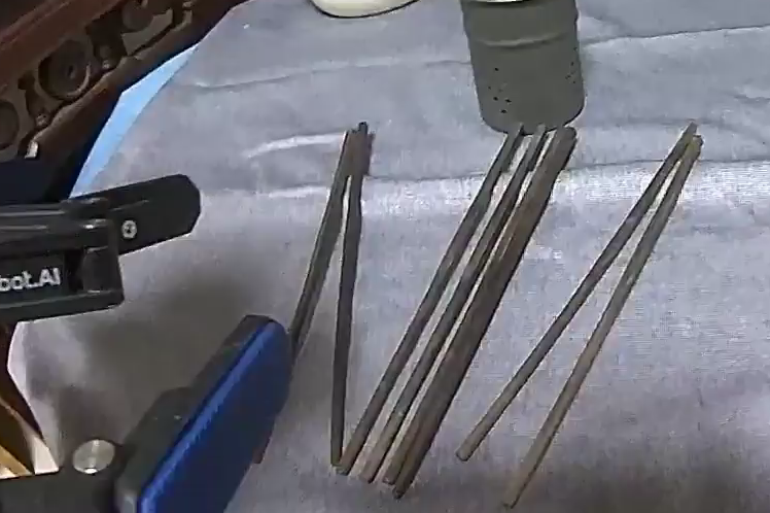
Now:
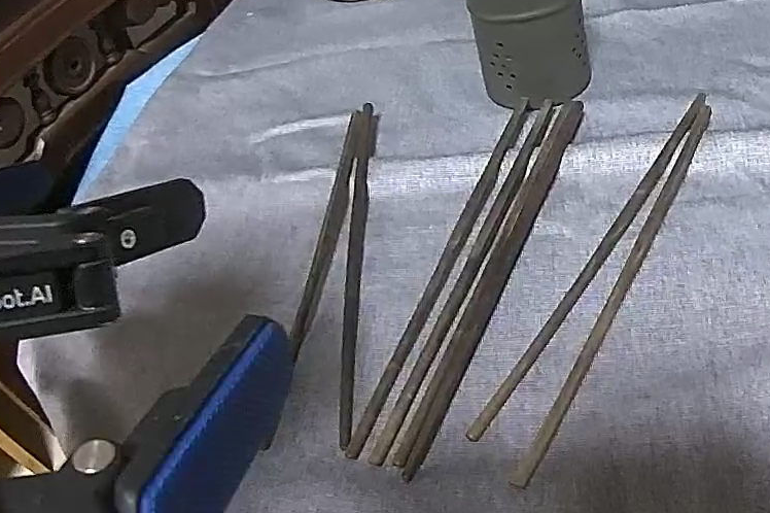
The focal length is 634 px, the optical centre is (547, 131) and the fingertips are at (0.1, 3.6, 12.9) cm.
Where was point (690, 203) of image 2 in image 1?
[679, 233]
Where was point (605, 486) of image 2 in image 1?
[592, 507]
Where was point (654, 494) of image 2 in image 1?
out of view
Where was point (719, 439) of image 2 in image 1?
[703, 464]
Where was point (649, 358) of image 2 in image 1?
[636, 384]
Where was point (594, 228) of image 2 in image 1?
[585, 254]
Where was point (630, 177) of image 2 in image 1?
[621, 204]
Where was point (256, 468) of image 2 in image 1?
[249, 480]
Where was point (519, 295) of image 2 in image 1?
[509, 318]
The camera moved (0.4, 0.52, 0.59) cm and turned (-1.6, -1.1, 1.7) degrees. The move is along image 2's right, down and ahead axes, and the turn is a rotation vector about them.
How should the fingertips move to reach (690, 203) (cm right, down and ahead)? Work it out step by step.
Match in image 1: (679, 233)
Lens distortion: small
Without the rotation = (679, 233) rotated by (1.6, 1.1, -1.7) degrees = (694, 211)
Disparity in y = 211 - 203 = 8 px, too small to triangulate
Depth ≈ 34.0 cm
Right of the camera = (x - centre x) · depth / focal length = (690 - 547) · 34.0 / 634 = 7.7 cm
Down from the camera = (y - centre y) · depth / focal length = (203 - 131) · 34.0 / 634 = 3.9 cm
From the fingertips = (right, down, depth) - fingertips = (7.7, 3.9, 34.0) - (0.1, 3.6, 12.9) = (7.6, 0.3, 21.1) cm
Between the fingers? no
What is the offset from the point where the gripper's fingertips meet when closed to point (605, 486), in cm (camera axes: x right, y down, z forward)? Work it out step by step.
Match in image 1: (592, 507)
Lens distortion: too large to triangulate
Depth ≈ 22.0 cm
Right of the camera ≈ 2.3 cm
Down from the camera ≈ 13.9 cm
From the fingertips = (right, down, depth) - fingertips = (2.3, 13.9, 22.0) - (0.1, 3.6, 12.9) = (2.2, 10.3, 9.1) cm
Between the fingers? no
